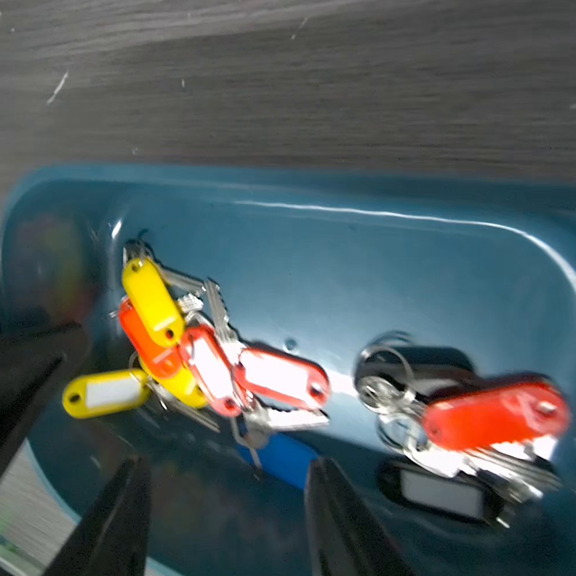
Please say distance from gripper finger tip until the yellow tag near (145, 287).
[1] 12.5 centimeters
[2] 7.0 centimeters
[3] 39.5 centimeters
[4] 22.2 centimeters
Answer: 1
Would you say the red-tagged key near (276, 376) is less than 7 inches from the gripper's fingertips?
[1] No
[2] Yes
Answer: 2
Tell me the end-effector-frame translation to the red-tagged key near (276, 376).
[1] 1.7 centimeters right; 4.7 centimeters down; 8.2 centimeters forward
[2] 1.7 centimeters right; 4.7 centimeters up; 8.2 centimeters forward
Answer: 1
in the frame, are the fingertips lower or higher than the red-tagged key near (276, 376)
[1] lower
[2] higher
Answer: 1
